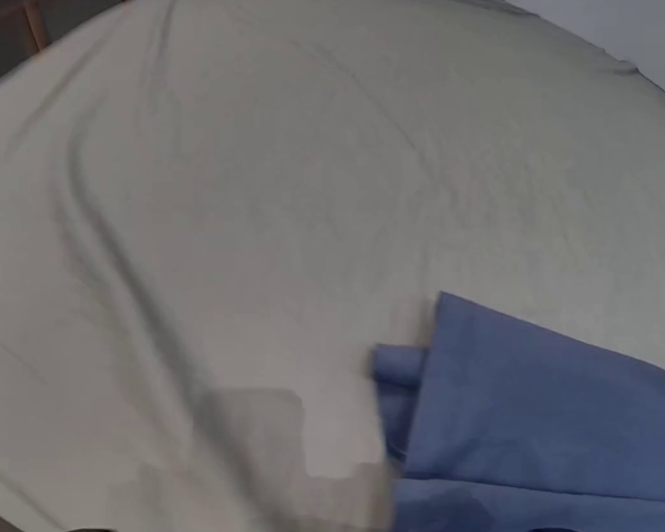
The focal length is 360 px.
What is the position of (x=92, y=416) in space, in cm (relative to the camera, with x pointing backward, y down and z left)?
(-16.6, 7.9, 13.9)

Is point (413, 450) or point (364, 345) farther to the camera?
point (364, 345)

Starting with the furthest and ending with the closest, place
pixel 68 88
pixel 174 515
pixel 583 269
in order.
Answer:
pixel 68 88
pixel 583 269
pixel 174 515

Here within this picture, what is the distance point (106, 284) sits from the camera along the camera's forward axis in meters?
0.22

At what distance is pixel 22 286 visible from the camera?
0.22 meters

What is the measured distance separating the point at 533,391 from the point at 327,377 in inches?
4.95

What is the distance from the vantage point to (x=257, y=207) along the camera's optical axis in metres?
0.27

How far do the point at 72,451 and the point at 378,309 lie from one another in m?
0.20

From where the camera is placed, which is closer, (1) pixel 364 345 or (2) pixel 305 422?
(2) pixel 305 422

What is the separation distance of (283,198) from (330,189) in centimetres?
3.8

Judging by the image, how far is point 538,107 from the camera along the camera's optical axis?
45.4 cm

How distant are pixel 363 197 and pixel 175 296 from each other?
15.8cm

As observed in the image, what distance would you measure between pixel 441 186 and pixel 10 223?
39.3 centimetres

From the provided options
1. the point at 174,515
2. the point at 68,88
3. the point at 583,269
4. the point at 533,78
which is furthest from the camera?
the point at 533,78

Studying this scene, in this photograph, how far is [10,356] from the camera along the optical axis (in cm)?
18.3

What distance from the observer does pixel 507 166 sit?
0.34 meters

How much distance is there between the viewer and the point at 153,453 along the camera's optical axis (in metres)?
0.16

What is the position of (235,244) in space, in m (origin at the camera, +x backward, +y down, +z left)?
(-0.251, -0.016, 0.067)

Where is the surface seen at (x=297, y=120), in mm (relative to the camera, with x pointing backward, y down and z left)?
(-355, -148, 33)

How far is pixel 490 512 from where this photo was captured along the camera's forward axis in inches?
5.82

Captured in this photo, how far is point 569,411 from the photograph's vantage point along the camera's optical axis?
18.5cm

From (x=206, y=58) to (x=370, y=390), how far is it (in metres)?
0.51

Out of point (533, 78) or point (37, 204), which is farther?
point (533, 78)
